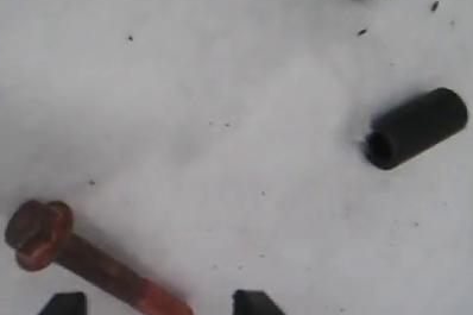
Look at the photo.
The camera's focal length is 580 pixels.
depth from camera for the rusty orange flanged bolt
Use mm. 172 millimetres.
How far should the jaws open to grab the black cylindrical sleeve (mm)? 19 millimetres.
